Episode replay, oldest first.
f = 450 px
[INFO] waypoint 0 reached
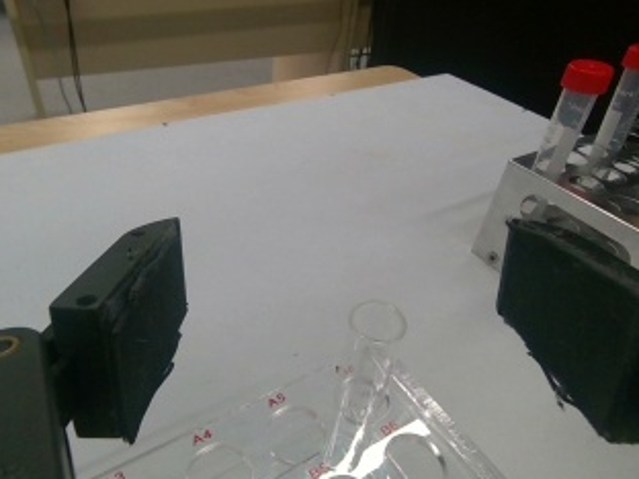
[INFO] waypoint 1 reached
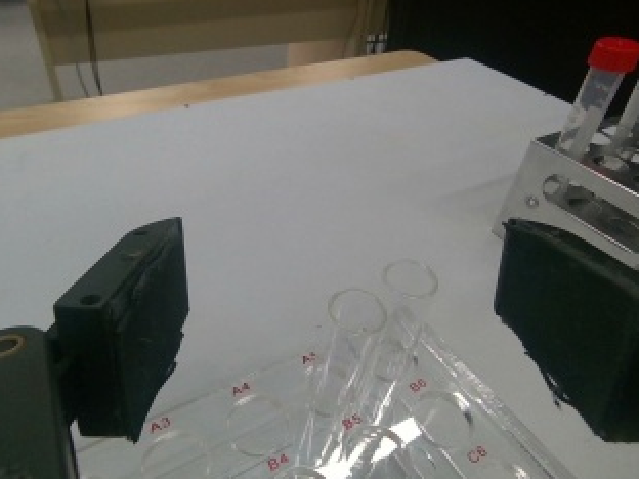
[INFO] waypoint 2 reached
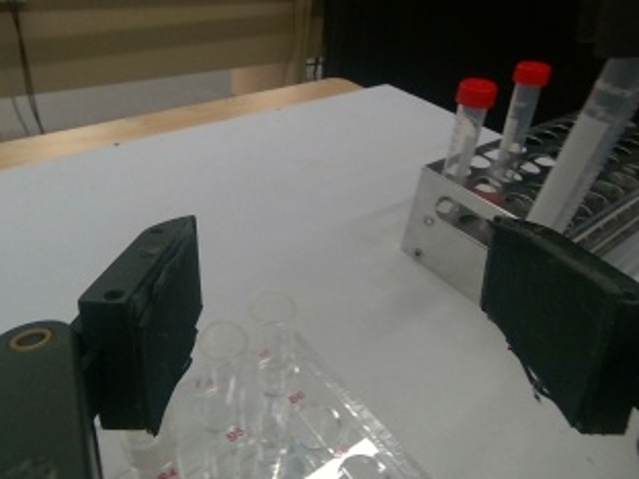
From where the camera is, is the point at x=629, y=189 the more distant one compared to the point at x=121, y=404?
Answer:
yes
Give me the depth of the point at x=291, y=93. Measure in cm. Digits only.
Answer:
64.3
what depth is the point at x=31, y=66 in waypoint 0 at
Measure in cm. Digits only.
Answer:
131.3
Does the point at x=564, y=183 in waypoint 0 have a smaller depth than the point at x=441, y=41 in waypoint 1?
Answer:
yes
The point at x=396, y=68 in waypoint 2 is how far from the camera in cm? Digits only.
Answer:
138.0
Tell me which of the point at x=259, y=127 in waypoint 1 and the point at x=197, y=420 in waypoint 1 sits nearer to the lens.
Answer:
point at x=197, y=420 in waypoint 1
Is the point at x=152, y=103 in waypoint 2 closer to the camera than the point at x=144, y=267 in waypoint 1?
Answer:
no
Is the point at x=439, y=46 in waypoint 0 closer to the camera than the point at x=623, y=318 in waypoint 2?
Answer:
no
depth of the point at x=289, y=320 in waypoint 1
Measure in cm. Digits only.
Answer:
24.4
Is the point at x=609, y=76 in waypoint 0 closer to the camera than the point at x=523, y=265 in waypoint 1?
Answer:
no
